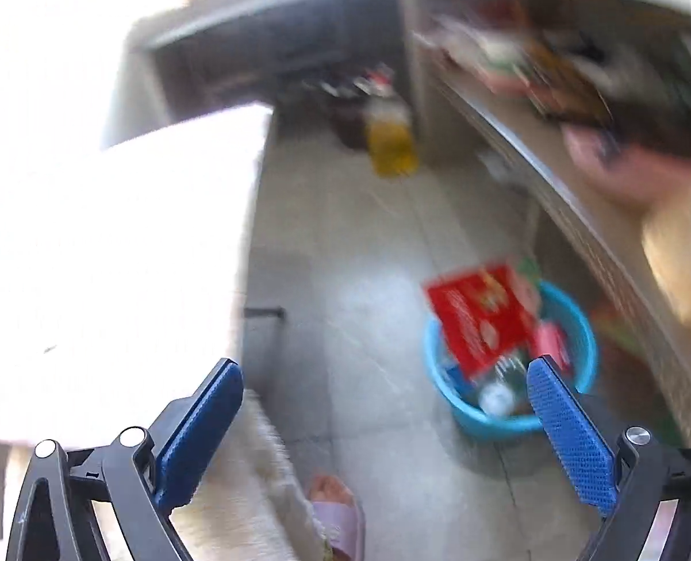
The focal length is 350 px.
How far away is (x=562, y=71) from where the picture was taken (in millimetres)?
402

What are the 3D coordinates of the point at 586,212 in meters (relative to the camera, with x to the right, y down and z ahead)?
(0.311, -0.086, 0.374)

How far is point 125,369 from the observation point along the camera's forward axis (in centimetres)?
21.8

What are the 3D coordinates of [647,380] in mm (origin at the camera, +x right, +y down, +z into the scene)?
(519, 189, 431)

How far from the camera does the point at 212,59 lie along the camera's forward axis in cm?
136.7

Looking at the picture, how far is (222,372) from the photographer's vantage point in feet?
0.337

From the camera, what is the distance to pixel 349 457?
58.8 cm

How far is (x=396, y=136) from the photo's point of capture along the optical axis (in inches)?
42.81

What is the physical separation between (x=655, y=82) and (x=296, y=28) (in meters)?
1.342

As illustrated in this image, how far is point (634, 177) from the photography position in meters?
0.319

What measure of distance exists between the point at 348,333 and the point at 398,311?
0.402 ft

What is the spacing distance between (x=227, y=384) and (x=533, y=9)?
121.6 cm

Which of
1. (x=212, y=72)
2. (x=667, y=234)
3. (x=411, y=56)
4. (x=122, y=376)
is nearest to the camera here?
(x=122, y=376)

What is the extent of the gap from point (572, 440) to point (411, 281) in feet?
2.532

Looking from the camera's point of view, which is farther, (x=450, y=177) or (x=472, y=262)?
(x=450, y=177)

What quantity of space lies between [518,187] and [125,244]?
1057mm

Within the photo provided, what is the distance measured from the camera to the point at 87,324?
267 mm

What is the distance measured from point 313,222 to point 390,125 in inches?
15.88

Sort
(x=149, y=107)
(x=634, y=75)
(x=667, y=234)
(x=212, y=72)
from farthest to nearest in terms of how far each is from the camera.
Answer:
(x=212, y=72) > (x=149, y=107) > (x=634, y=75) > (x=667, y=234)

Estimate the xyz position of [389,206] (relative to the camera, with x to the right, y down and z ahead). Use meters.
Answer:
(0.133, -0.228, 1.058)

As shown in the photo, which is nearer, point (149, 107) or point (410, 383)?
point (410, 383)

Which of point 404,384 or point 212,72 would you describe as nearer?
point 404,384

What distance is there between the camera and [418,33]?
2.708 feet
